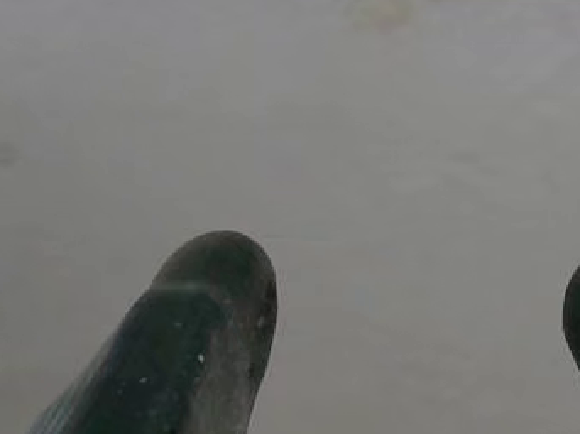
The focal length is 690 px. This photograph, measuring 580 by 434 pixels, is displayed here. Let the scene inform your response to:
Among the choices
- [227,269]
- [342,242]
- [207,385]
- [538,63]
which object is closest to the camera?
[207,385]

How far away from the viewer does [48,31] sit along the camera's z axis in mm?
457

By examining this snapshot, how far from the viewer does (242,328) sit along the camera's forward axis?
8.4cm

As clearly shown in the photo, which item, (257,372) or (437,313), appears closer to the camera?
(257,372)

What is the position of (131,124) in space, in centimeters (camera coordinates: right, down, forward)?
(-10.4, -6.2, 47.7)

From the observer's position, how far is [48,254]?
540mm

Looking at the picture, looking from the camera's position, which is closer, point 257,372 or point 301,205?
point 257,372

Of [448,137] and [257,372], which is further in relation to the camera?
[448,137]

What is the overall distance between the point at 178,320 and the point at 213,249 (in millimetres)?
25

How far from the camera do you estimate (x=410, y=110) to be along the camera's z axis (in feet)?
1.432

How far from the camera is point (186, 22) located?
43.6cm

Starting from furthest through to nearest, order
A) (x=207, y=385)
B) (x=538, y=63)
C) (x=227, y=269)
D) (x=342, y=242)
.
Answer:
(x=342, y=242)
(x=538, y=63)
(x=227, y=269)
(x=207, y=385)

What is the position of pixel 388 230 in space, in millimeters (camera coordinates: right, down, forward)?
(69, 9, 478)

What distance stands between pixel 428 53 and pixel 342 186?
0.352 feet

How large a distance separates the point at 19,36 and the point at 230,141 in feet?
0.485

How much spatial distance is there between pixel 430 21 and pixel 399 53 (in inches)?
1.06

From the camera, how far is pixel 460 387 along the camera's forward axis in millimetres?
528

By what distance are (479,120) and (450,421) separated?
0.251 metres

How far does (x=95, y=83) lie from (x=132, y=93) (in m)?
0.025

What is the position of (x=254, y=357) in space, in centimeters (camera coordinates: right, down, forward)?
(-0.4, 1.9, 9.4)

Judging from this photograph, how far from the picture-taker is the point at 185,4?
43.1cm

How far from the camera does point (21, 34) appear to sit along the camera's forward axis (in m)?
0.464

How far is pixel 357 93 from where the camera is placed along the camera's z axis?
437 millimetres
